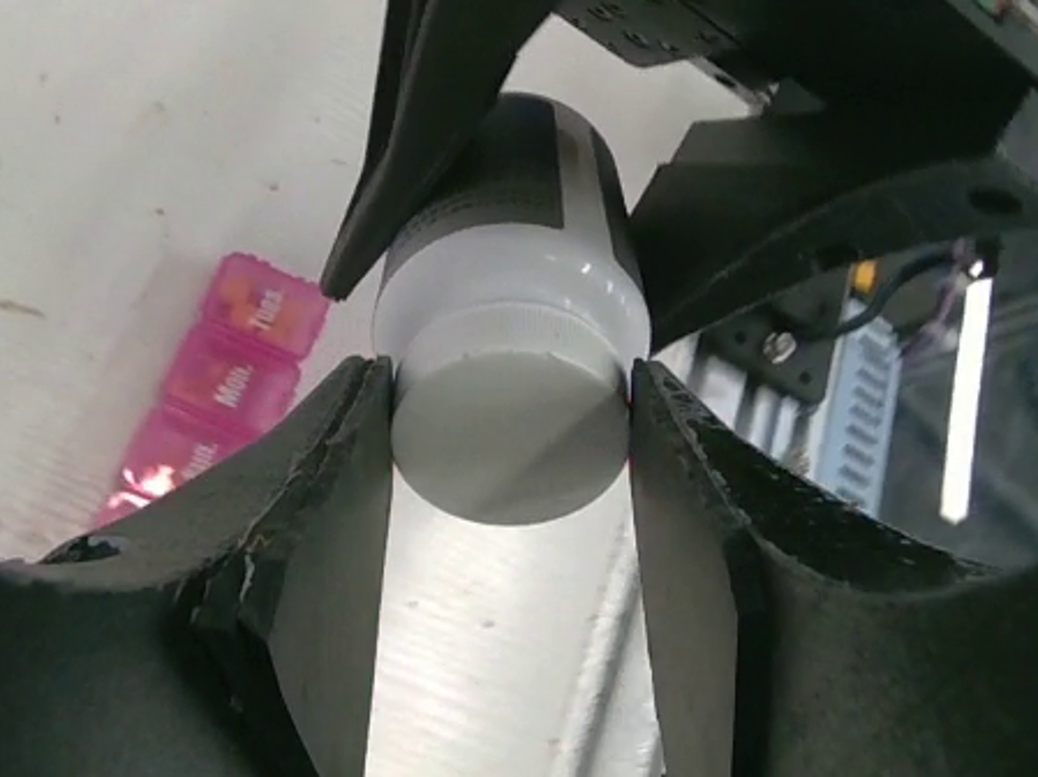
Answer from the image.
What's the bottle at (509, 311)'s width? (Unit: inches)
About 1.9 in.
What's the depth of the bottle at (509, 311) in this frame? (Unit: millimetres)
About 142 mm.
